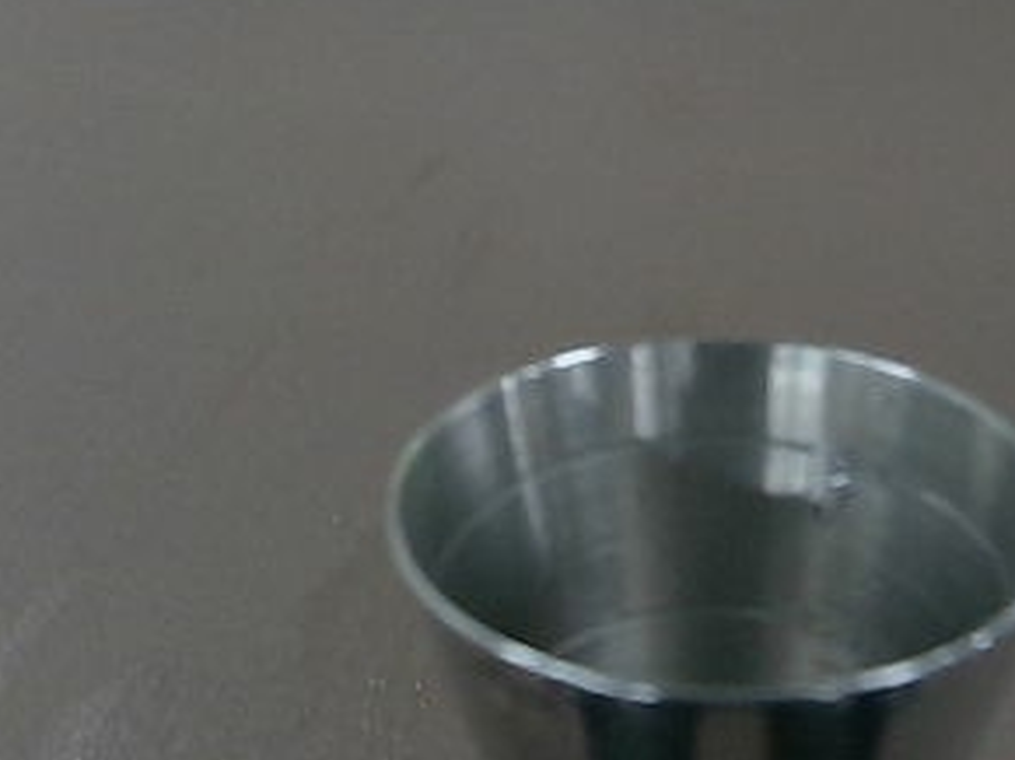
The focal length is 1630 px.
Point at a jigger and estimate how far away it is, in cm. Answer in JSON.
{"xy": [729, 576], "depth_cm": 14.6}
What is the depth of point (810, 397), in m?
0.144
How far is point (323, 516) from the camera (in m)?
0.316
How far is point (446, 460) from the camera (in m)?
0.132
